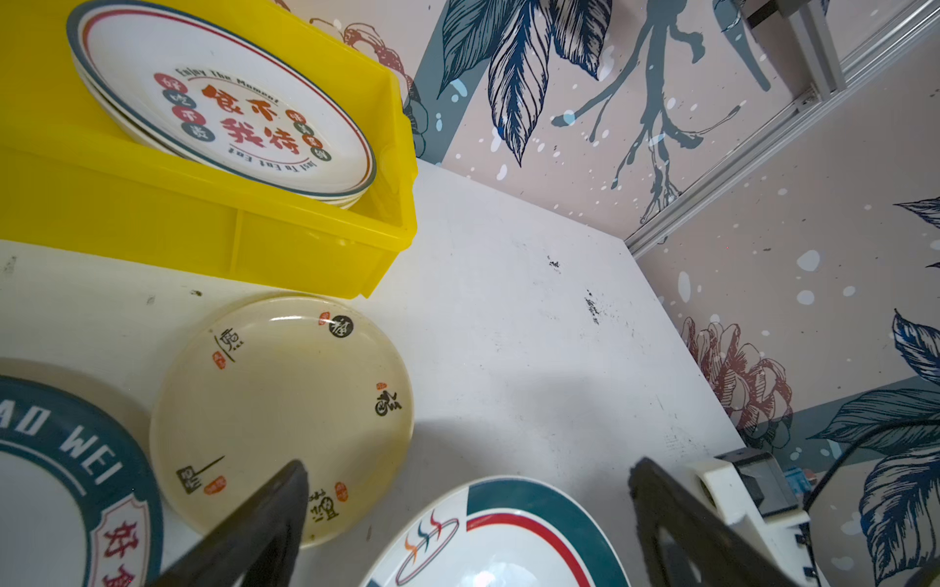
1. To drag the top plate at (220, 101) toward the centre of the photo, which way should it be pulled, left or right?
right
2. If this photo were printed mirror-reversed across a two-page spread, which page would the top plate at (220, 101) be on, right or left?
right
